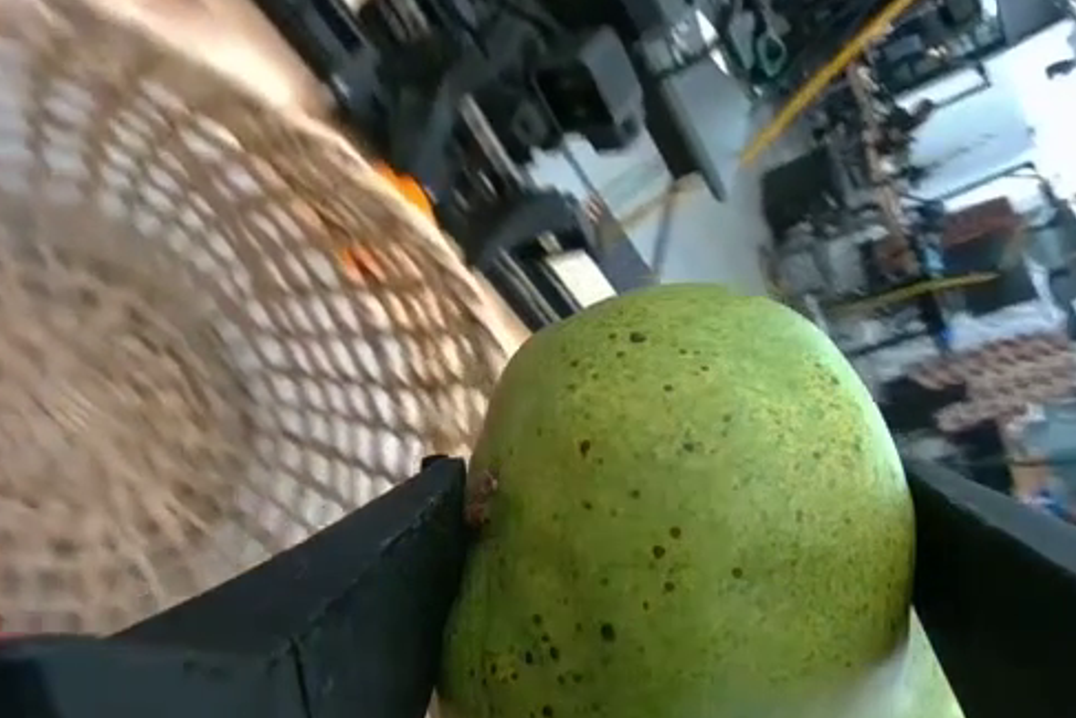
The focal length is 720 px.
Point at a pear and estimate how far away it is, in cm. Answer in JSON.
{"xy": [679, 511], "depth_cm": 7.9}
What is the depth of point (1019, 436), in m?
4.25
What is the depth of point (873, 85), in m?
5.21
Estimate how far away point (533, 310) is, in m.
0.70
